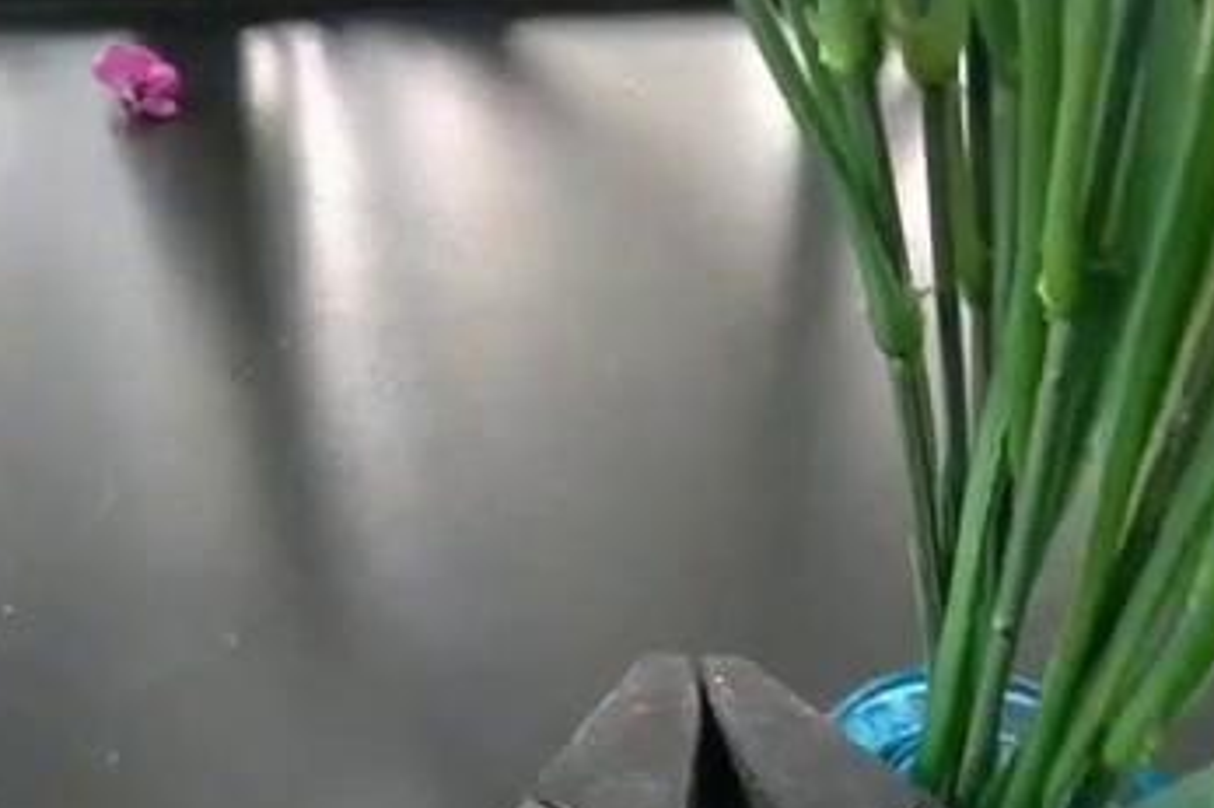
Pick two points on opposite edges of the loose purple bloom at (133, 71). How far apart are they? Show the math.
Real size ≈ 3.5 cm
Edge pixels: (108, 47), (175, 113)
Size in the image = √((175 - 108)² + (113 - 47)²) = 94 px
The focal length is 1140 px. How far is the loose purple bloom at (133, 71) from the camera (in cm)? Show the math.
Distance from the camera = focal length × real size / size in the image = 1140 × 3.5 / 94 = 42.4 cm
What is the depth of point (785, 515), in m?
0.321
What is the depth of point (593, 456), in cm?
33.2
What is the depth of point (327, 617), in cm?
28.3
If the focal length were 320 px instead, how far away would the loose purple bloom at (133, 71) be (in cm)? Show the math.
Distance from the camera = focal length × real size / size in the image = 320 × 3.5 / 94 = 11.9 cm
